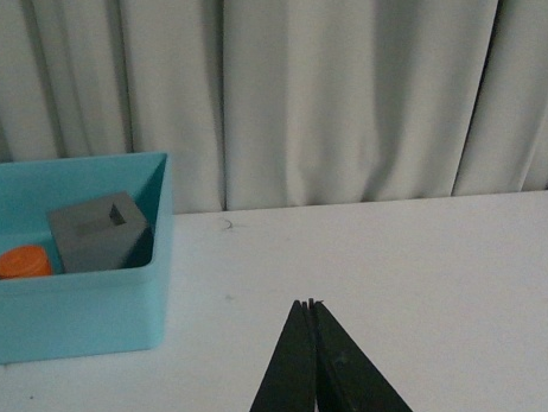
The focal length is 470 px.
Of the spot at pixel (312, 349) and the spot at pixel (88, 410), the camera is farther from the spot at pixel (88, 410).
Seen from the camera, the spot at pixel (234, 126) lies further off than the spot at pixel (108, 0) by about 8.5 centimeters.
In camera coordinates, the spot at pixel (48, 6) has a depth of 47.7 centimeters.
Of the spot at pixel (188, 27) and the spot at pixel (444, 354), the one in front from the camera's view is the spot at pixel (444, 354).
